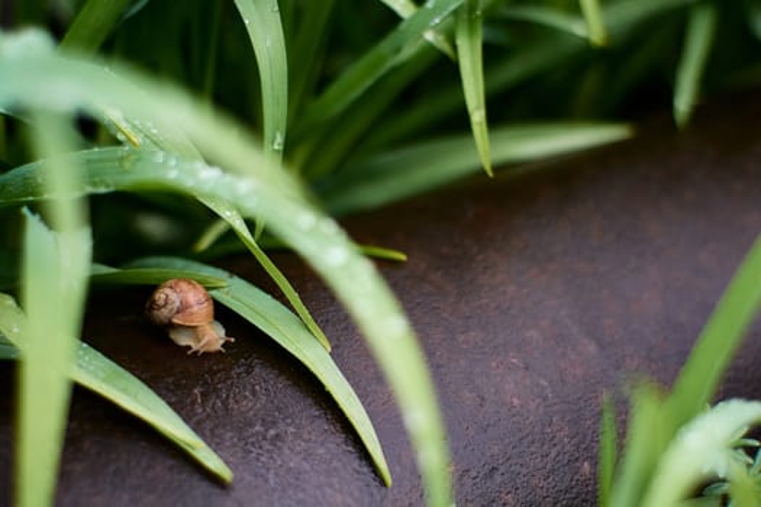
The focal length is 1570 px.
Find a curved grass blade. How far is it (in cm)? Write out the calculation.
Pixel: (455, 161)
Endpoints: (322, 193), (626, 126)
Span in pixels = √((626 − 322)² + (193 − 126)²) = 311 px
Physical span ≈ 12.0 cm
Depth = focal length × physical span ÷ span in pixels = 1570 × 12.0 ÷ 311 = 60.6 cm
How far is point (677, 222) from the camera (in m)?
0.571
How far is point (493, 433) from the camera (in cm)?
48.1
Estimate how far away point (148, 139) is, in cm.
47.4
